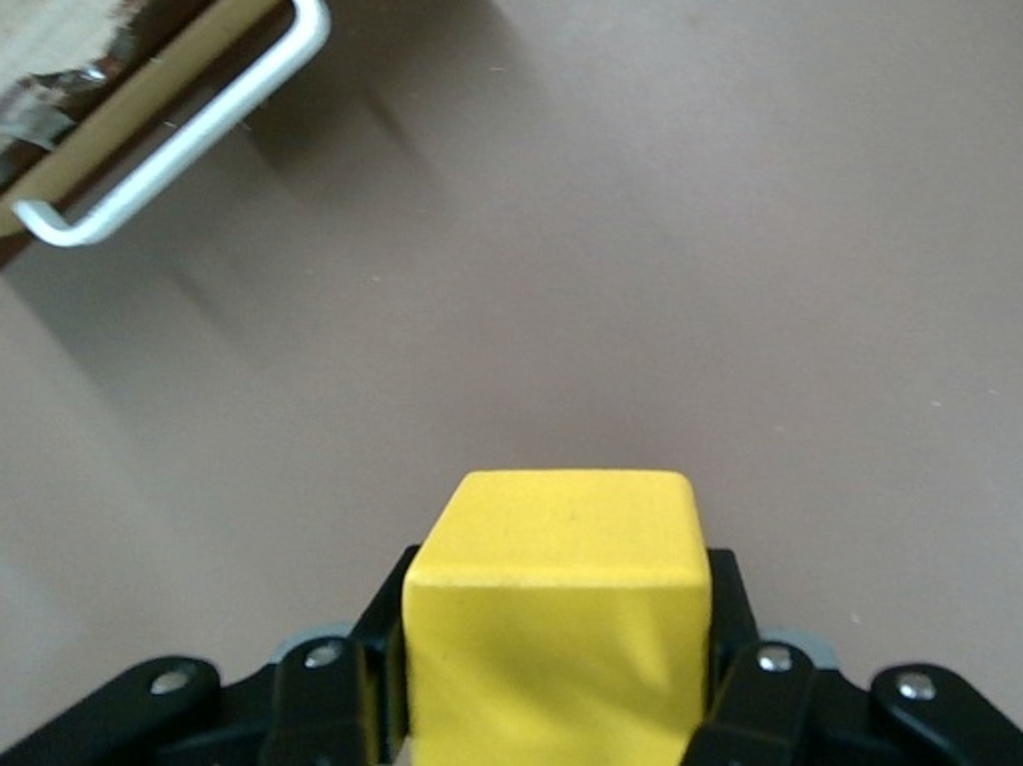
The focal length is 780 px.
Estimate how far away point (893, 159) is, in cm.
46.4
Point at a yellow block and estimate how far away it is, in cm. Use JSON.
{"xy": [555, 595], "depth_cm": 11.4}
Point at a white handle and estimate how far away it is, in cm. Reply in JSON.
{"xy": [303, 41], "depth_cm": 32.9}
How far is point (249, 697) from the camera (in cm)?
10.9
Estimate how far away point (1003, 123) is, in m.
0.458
